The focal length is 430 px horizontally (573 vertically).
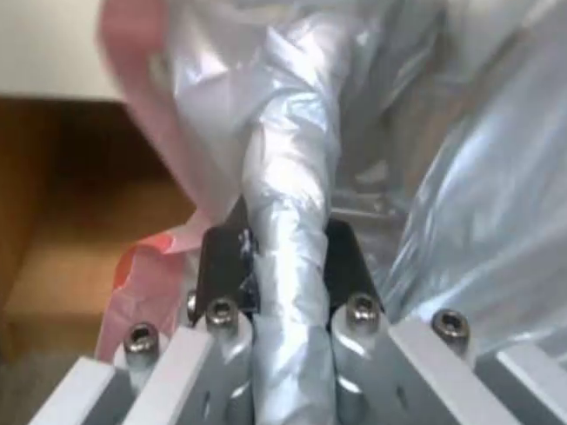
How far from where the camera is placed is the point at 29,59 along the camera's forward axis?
1.047ft

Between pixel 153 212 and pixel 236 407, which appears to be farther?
pixel 153 212

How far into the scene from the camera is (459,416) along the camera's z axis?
7.4cm

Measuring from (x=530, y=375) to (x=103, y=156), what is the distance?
0.658 meters

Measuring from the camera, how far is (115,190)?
60.6 cm

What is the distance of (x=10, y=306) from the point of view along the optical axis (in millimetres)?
469

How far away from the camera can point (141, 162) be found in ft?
2.135

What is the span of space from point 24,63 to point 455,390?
1.183 feet

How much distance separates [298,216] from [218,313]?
29 millimetres

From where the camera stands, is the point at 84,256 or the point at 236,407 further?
the point at 84,256

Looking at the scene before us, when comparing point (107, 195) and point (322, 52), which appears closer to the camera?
point (322, 52)

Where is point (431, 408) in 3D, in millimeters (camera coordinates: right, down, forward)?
(26, 26, 80)

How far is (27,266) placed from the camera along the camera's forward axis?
0.503 m

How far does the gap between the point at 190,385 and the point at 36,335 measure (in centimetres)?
50.9

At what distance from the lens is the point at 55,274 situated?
50.3 cm

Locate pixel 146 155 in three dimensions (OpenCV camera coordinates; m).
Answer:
(-0.223, -0.070, 0.666)

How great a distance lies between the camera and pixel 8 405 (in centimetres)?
46.9

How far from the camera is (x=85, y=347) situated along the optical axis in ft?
1.682

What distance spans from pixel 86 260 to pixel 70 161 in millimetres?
167

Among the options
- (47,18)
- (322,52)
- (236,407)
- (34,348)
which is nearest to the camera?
(236,407)

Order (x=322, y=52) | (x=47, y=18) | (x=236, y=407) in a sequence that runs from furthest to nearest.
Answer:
1. (x=47, y=18)
2. (x=322, y=52)
3. (x=236, y=407)

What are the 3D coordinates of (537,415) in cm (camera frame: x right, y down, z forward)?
(4.4, 2.6, 8.0)

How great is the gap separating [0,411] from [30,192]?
0.654 feet
